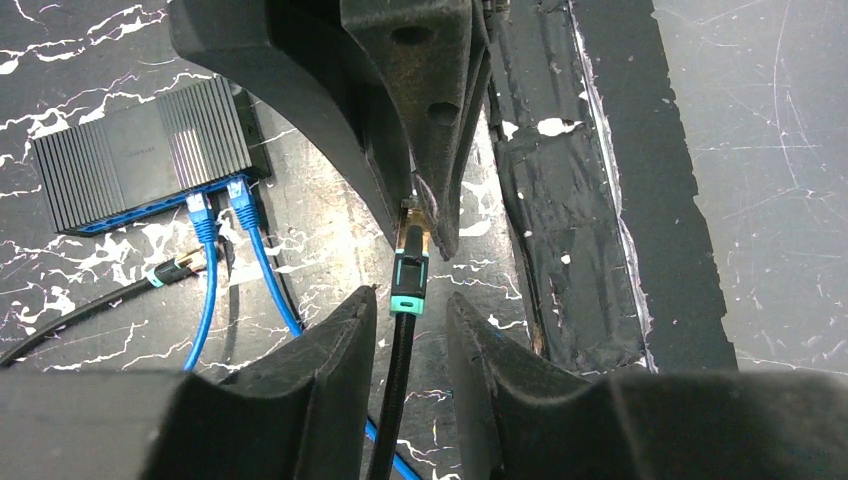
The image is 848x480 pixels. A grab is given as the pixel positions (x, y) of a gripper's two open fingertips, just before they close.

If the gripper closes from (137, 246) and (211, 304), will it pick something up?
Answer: No

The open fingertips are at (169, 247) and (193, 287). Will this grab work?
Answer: Yes

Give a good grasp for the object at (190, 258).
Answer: [[151, 257], [174, 299]]

